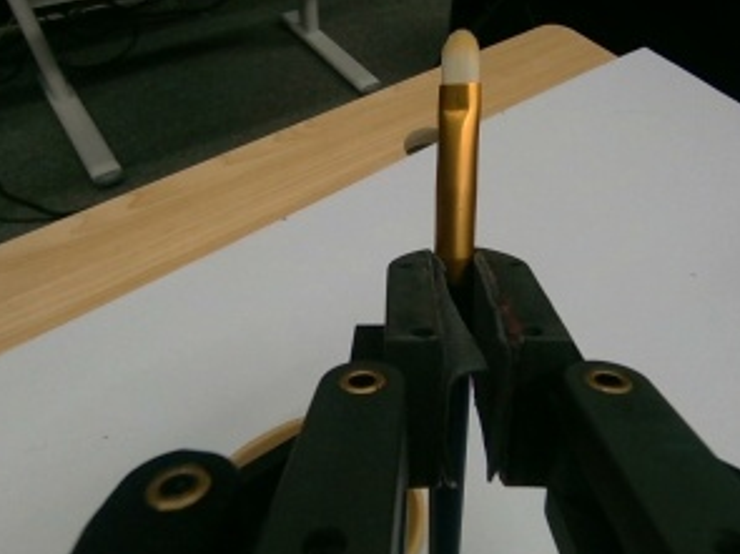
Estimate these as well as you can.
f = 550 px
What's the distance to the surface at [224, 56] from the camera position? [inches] 64.6
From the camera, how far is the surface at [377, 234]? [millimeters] 349
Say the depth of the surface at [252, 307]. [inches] 12.4
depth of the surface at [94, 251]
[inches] 14.3
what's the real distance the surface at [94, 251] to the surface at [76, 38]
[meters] 1.637
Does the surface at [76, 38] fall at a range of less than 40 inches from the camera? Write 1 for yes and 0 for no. 0
